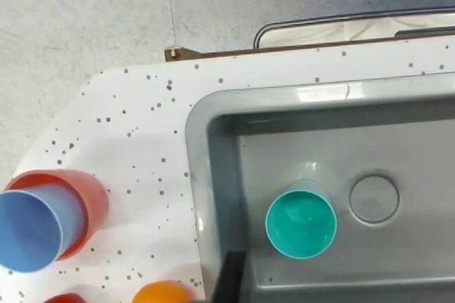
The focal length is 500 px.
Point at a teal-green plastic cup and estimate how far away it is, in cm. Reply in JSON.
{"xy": [301, 226], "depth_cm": 34.7}
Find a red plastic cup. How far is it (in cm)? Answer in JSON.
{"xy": [94, 200], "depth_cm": 32.2}
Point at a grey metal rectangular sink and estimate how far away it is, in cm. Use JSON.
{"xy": [452, 183], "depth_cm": 38.9}
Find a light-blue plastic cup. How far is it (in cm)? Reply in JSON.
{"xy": [24, 230], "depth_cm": 29.4}
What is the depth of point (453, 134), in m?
0.382
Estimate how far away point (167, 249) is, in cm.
35.2
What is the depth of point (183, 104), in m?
0.328
